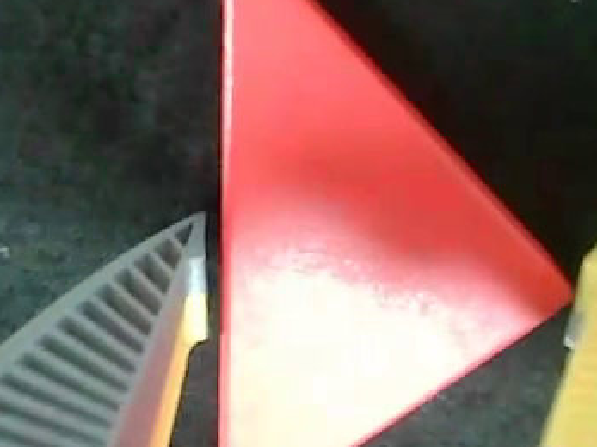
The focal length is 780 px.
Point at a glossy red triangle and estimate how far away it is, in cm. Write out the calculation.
Pixel: (341, 250)
Edge pixels: (221, 224), (518, 224)
Apparent span = 518 - 221 = 297 px
True span ≈ 3.9 cm
Depth = focal length × true span / apparent span = 780 × 3.9 / 297 = 10.2 cm
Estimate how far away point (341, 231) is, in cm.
10.3
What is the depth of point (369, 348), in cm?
10.9
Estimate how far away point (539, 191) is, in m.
0.101
